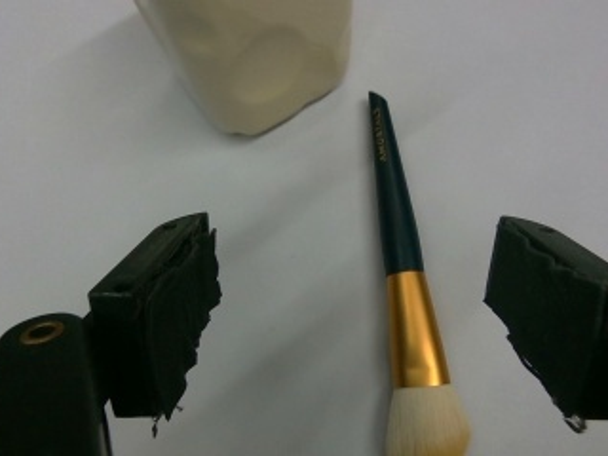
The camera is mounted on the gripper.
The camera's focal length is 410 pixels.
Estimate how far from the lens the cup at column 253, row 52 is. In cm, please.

The cup at column 253, row 52 sits about 15.9 cm away.

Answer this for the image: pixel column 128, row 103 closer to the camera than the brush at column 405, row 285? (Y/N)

N

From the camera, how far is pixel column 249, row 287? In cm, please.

Roughly 18.7 cm.

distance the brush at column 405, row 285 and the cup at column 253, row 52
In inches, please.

The distance is about 4.3 in.

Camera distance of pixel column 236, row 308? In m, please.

The camera is 0.184 m from pixel column 236, row 308.

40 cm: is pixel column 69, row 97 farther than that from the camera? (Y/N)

N

